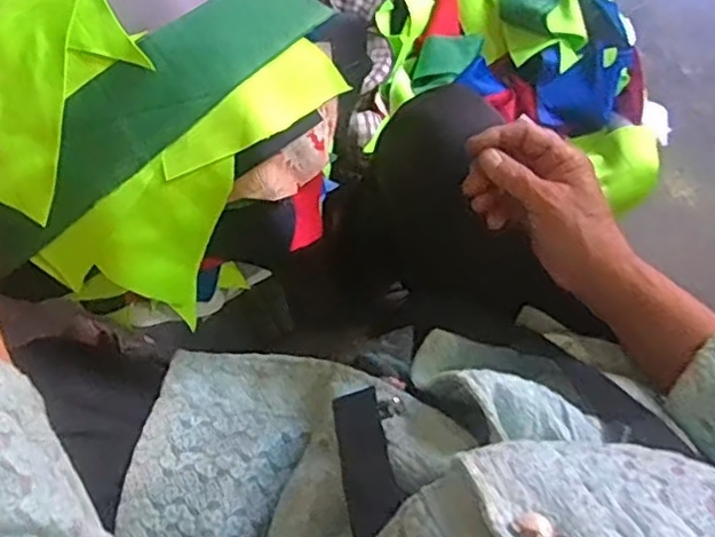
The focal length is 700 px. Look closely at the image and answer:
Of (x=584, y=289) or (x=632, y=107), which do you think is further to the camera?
(x=632, y=107)

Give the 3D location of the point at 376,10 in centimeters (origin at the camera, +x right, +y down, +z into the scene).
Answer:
(2.7, -37.1, 98.2)

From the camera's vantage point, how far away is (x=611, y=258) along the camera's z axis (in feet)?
1.59

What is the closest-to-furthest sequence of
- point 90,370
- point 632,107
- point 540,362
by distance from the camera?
1. point 540,362
2. point 90,370
3. point 632,107

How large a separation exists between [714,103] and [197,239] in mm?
854

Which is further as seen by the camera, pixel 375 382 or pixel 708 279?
pixel 708 279

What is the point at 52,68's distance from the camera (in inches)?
18.42

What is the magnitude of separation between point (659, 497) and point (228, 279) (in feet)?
1.05

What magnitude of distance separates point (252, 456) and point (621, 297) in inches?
10.61

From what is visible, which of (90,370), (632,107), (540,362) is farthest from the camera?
(632,107)

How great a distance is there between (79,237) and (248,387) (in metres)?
0.18

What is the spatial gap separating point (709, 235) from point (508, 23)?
0.40 metres

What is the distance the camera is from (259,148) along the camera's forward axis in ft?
1.64

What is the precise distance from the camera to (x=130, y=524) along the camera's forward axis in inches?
18.96

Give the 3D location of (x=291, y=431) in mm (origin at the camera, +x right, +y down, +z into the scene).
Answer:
(-53, 117, 537)

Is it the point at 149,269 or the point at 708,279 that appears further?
the point at 708,279

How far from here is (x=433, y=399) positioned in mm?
495

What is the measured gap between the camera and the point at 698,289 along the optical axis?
1.06m

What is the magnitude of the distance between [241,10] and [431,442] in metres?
0.32

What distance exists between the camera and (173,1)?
0.48 metres

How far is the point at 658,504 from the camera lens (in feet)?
1.09

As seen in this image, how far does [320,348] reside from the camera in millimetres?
896

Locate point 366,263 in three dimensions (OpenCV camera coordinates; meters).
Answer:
(0.006, -0.009, 0.889)
